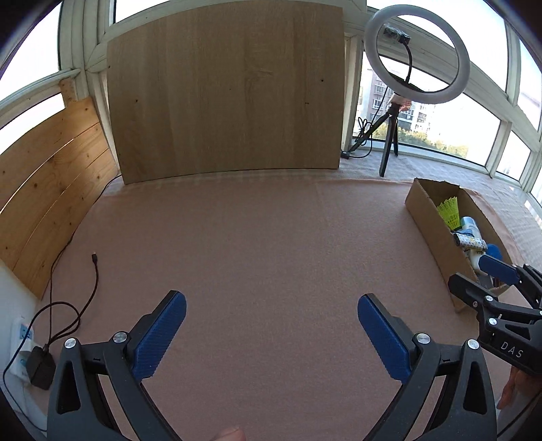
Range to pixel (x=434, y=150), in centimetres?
58.3 centimetres
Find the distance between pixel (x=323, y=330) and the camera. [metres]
0.215 metres
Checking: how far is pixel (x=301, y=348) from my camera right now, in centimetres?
20.1 centimetres
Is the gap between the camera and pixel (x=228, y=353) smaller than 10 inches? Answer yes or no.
Yes
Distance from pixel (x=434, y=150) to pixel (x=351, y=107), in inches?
17.8 inches
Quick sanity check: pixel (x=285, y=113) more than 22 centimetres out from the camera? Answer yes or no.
Yes
